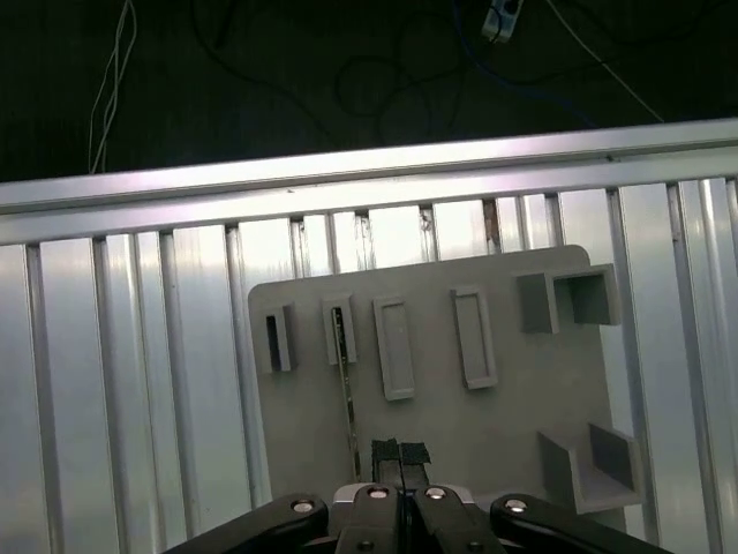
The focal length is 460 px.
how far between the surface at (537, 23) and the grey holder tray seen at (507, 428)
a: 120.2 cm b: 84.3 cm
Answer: a: 120.2 cm
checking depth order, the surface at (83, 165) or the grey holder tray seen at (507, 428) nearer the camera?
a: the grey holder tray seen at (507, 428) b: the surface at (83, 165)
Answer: a: the grey holder tray seen at (507, 428)
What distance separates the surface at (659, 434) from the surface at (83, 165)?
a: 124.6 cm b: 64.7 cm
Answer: a: 124.6 cm
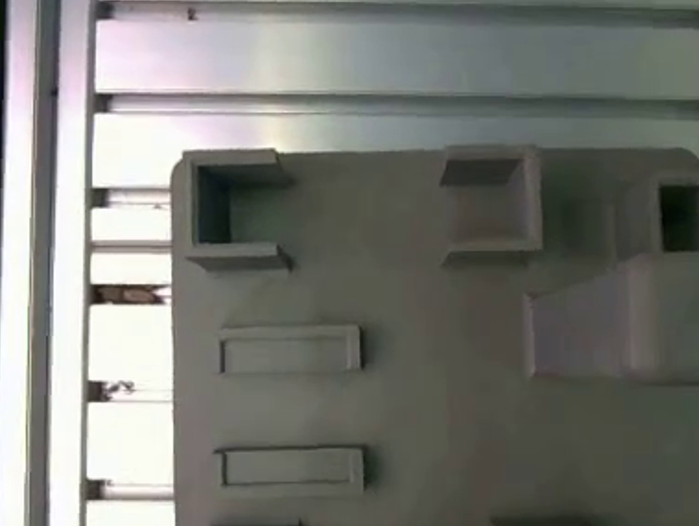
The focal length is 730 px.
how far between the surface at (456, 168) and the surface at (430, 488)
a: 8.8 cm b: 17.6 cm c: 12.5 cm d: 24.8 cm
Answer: c: 12.5 cm
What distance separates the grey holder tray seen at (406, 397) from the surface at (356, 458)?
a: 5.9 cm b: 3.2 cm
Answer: b: 3.2 cm
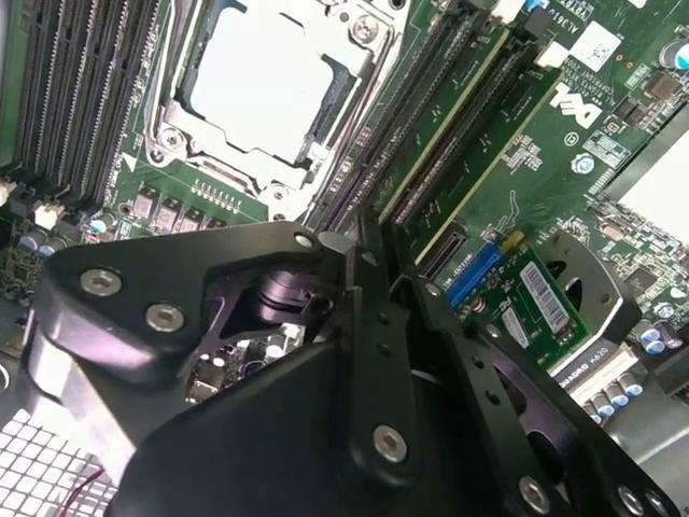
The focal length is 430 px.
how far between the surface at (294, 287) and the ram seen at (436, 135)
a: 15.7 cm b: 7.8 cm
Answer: b: 7.8 cm
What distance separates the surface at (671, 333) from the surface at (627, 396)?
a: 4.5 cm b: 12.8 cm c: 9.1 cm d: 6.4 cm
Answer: a: 4.5 cm
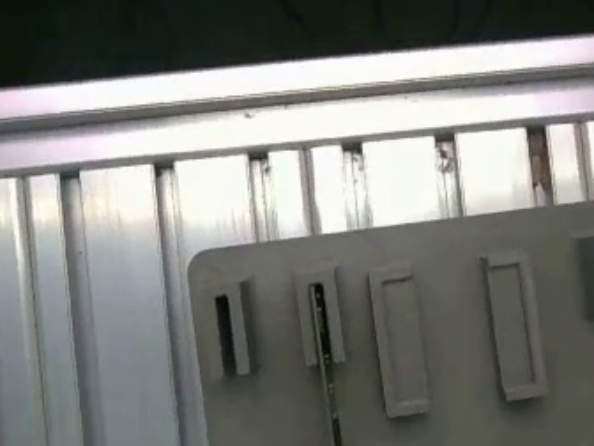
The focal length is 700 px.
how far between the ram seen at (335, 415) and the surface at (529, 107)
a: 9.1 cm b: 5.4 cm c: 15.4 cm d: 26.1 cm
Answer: c: 15.4 cm
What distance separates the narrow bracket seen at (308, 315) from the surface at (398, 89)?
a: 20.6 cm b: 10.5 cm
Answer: b: 10.5 cm
